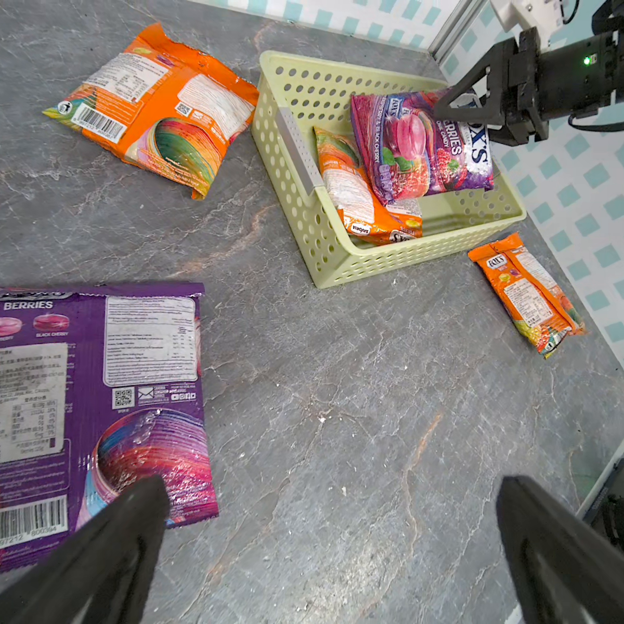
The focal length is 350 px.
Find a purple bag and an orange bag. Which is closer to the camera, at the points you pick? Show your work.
Purple bag: pixel (423, 157), depth ≈ 37.8 cm
Orange bag: pixel (163, 105), depth ≈ 31.3 cm
Comparison: 31.3 < 37.8
Closer to the camera: orange bag
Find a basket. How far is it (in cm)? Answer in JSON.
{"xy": [306, 87], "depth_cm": 37.5}
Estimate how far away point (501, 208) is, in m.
0.453
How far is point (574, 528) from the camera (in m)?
0.072
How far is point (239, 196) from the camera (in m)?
0.353
